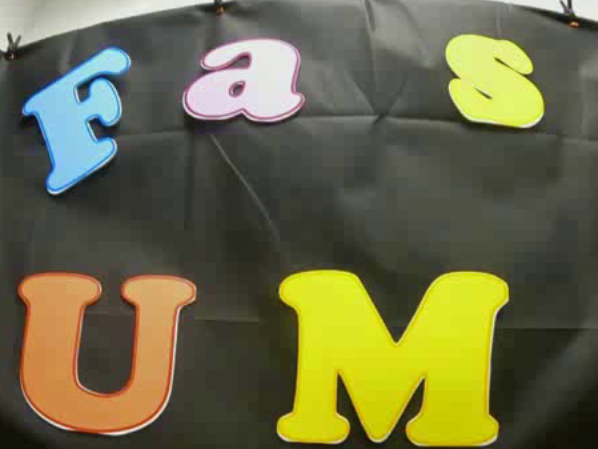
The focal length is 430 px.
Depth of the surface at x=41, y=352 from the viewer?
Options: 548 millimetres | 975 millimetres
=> 548 millimetres
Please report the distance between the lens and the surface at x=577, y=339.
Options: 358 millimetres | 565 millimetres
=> 565 millimetres
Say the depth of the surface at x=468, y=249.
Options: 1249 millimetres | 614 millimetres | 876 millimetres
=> 614 millimetres
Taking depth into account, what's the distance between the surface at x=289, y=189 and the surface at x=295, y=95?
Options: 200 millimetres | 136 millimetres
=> 200 millimetres
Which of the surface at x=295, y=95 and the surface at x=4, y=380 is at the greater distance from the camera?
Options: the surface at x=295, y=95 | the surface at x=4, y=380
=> the surface at x=295, y=95
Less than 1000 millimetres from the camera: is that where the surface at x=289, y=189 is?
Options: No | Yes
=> Yes
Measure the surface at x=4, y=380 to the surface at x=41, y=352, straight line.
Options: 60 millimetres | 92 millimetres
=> 92 millimetres
